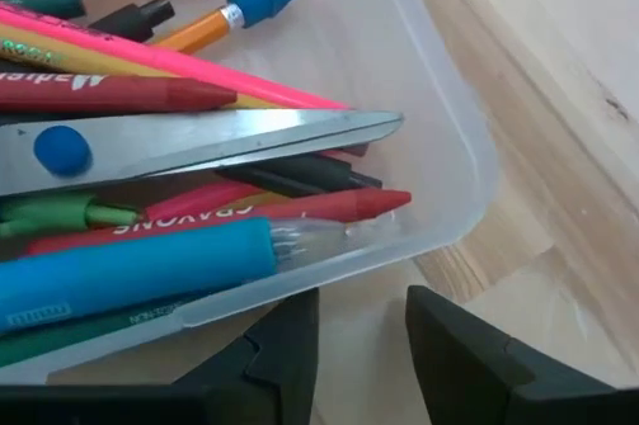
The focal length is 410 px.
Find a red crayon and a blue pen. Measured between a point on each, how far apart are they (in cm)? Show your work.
Red crayon: at (50, 93), depth ≈ 8.6 cm
Blue pen: at (81, 282), depth ≈ 7.8 cm
Difference across the image ≈ 4.1 cm
Depth difference = 8.6 - 7.8 = 0.8 cm
Total distance = sqrt(difference across the image^2 + depth difference^2) = sqrt(4.1^2 + 0.8^2) = 4.2 cm
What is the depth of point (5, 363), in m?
0.082
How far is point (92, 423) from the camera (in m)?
0.036
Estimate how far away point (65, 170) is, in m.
0.083
